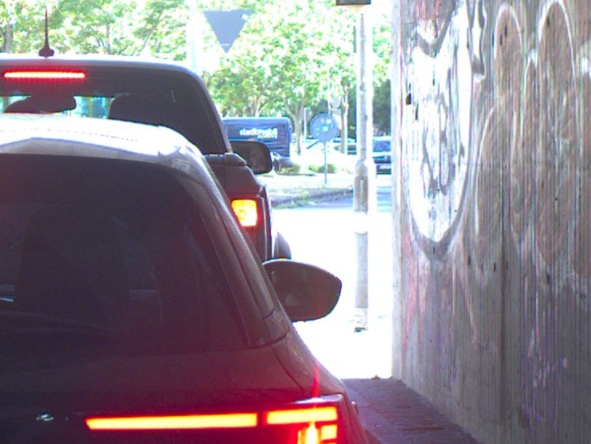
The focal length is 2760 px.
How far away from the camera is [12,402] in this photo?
4364 mm

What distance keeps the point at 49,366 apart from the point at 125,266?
330mm

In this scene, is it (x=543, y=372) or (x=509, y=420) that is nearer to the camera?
(x=543, y=372)

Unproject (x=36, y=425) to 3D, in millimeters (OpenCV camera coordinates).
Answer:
(-407, 317, 4335)

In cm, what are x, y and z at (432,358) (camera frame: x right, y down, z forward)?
(75, 74, 1530)

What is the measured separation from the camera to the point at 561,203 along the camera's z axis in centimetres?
1114

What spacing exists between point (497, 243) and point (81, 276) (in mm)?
8186

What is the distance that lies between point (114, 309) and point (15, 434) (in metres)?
0.32

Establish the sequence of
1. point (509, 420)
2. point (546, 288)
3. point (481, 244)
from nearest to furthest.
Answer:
1. point (546, 288)
2. point (509, 420)
3. point (481, 244)

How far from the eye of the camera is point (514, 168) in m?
12.3

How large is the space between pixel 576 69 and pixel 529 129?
1.10m

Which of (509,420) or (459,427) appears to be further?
(459,427)

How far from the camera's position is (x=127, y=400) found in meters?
4.43

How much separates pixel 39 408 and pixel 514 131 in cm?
813

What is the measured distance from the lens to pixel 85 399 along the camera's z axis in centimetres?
443

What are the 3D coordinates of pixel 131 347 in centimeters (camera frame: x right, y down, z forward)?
(-27, 20, 449)

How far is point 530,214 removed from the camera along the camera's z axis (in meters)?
11.9

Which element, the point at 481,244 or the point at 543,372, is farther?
the point at 481,244

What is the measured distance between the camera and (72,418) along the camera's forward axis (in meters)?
4.29

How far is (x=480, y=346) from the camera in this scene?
43.8 ft

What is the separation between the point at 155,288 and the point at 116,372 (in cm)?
18

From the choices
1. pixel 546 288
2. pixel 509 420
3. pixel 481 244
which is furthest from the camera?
pixel 481 244

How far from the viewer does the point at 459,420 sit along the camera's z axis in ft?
45.3
